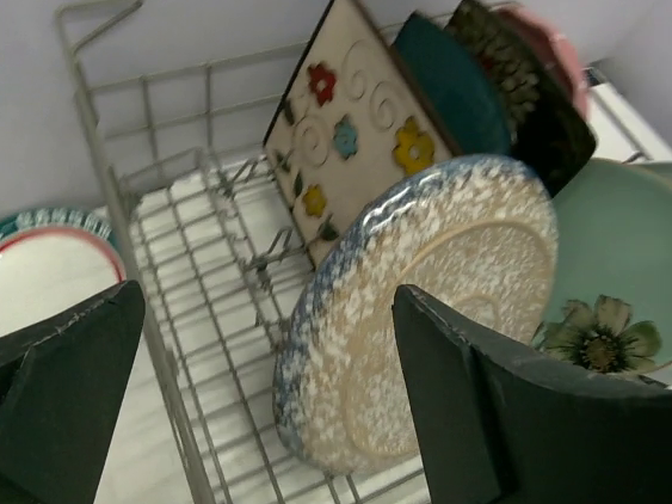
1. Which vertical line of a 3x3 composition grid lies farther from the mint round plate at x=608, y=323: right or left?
left
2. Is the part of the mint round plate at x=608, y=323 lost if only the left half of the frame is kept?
yes
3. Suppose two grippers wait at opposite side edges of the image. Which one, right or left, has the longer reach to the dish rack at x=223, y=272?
right
